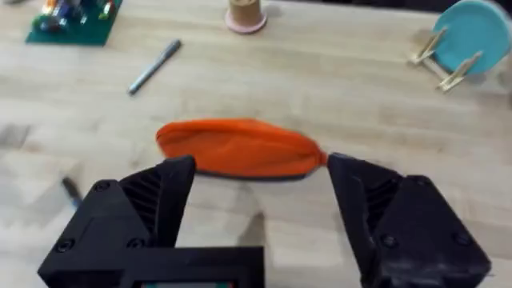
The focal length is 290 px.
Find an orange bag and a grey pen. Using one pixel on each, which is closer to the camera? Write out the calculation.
Orange bag: pixel (241, 148), depth ≈ 38.6 cm
Grey pen: pixel (171, 49), depth ≈ 54.7 cm
Compare the depths: 38.6 < 54.7
Closer: orange bag
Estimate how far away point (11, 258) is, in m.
0.410
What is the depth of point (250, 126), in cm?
38.1
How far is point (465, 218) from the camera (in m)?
0.414
